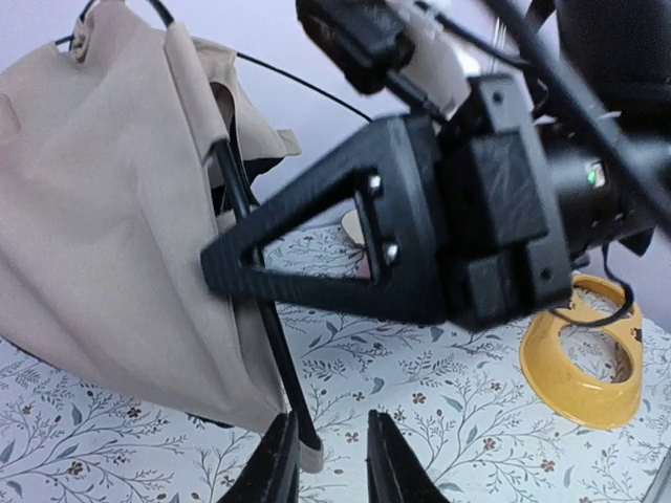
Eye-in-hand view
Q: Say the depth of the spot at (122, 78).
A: 137 mm
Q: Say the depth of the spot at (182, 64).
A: 128 mm
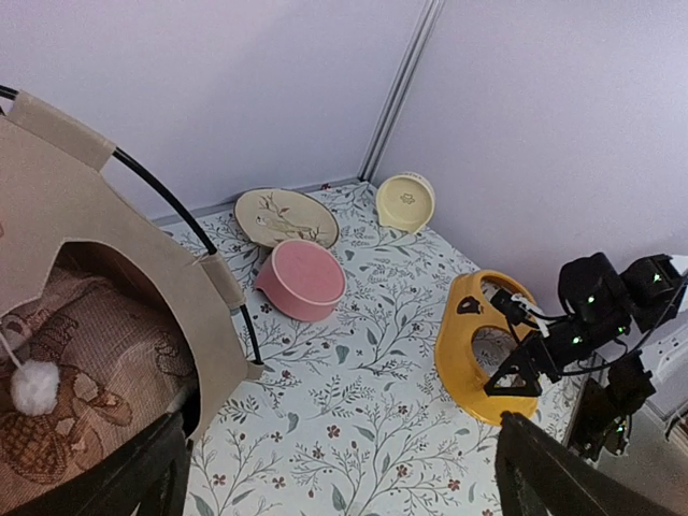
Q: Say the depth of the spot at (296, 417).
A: 397 mm
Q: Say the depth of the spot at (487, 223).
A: 799 mm
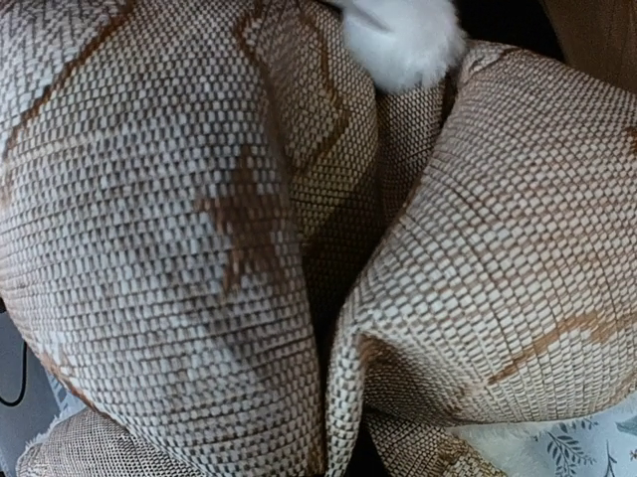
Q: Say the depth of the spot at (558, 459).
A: 167 mm
